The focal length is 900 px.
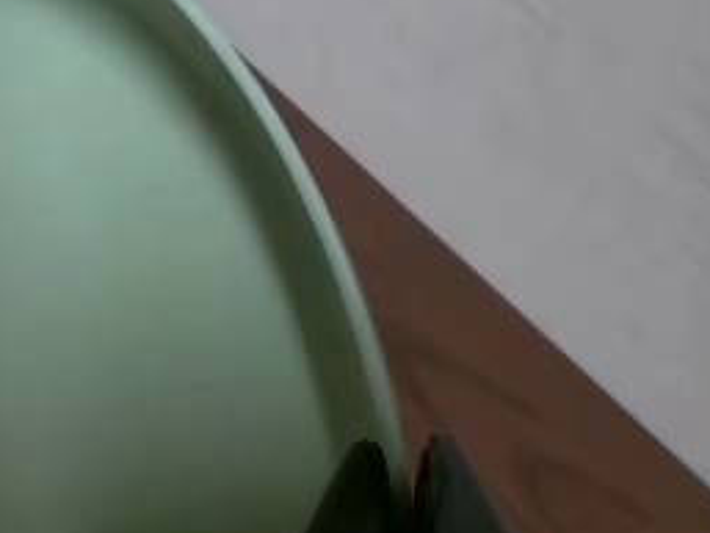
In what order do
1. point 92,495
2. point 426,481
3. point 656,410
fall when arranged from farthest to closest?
point 656,410 → point 92,495 → point 426,481

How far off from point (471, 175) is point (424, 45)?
78 mm

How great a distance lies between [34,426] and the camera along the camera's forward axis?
0.460 ft

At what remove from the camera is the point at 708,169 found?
452mm

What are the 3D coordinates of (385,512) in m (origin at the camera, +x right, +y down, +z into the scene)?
(0.003, 0.021, 0.080)

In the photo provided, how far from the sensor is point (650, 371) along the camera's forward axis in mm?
518

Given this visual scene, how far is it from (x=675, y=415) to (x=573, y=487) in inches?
3.47

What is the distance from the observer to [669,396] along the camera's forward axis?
0.520 meters

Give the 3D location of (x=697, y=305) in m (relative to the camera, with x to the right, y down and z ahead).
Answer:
(0.188, 0.021, 0.488)

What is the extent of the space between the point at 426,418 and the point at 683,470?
0.657 ft

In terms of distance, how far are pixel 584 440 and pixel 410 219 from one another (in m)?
0.161

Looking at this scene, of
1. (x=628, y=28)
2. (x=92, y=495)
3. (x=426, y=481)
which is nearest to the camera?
(x=426, y=481)

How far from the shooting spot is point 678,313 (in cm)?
49.5

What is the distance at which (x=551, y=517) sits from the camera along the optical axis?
18.07 inches

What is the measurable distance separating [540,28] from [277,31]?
152 millimetres

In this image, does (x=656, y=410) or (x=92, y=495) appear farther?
(x=656, y=410)

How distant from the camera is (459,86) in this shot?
482mm

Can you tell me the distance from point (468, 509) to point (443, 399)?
1.289ft

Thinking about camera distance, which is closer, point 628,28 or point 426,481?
point 426,481

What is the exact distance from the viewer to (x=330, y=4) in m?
0.488

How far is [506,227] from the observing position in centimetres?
51.0

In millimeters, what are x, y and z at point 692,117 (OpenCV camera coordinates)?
(171, -76, 444)
